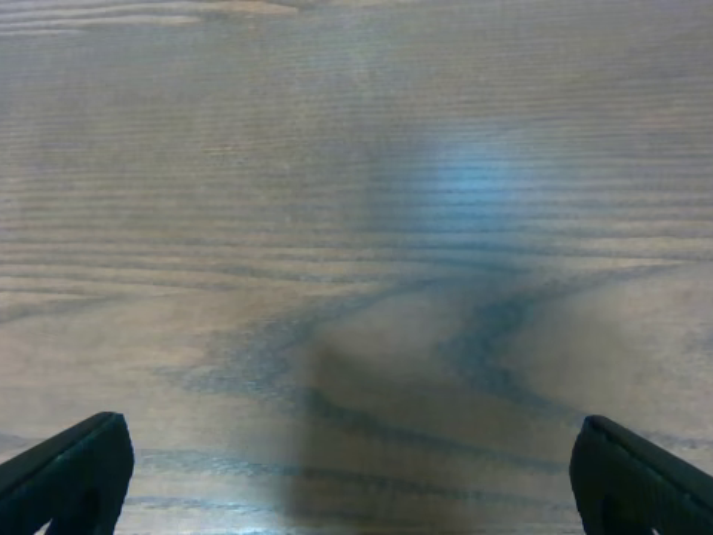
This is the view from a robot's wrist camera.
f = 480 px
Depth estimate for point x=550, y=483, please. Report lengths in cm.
The camera is 17.9 cm from point x=550, y=483.
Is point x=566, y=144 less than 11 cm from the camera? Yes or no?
no
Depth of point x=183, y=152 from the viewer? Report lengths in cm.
Looks like 25.3 cm.
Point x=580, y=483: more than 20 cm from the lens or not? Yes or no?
no
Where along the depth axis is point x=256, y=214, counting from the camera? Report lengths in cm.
About 23.4 cm.
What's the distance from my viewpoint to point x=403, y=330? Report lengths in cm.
Roughly 20.6 cm from the viewpoint.
